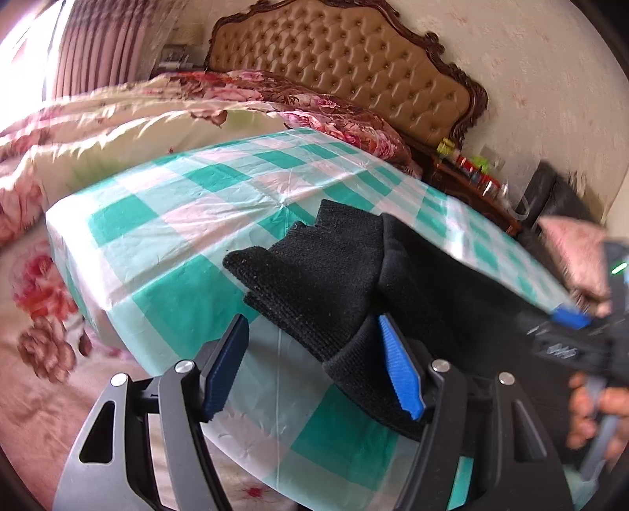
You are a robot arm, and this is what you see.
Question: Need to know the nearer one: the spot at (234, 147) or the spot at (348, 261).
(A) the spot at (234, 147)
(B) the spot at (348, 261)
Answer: B

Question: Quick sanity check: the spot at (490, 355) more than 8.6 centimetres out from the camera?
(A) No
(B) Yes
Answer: B

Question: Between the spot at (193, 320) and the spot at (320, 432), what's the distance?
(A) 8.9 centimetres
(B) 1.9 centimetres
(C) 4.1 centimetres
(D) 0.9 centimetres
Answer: A

